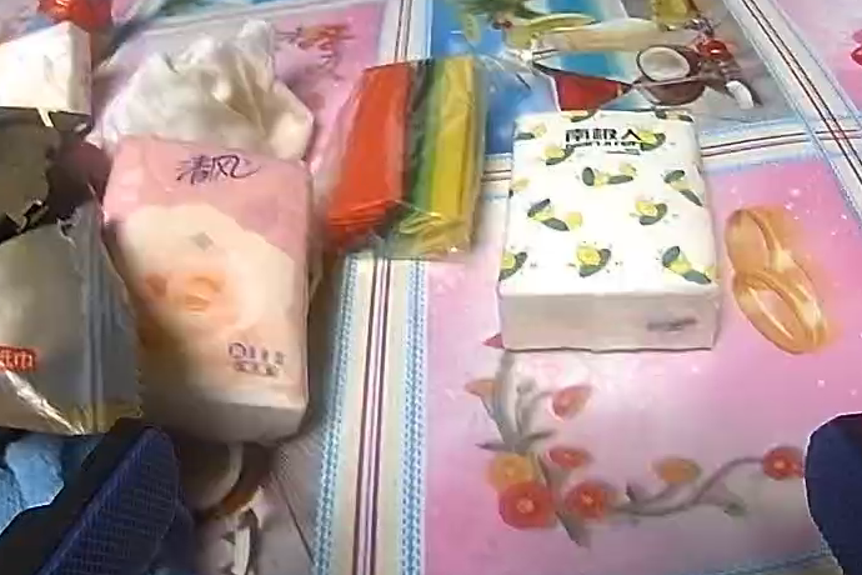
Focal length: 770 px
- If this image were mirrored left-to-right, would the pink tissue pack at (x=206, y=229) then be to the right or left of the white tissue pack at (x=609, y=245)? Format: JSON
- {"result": "right"}
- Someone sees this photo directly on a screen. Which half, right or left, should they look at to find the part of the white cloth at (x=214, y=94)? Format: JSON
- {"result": "left"}
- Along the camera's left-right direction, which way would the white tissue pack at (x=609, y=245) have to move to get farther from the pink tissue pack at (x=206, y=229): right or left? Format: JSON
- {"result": "right"}
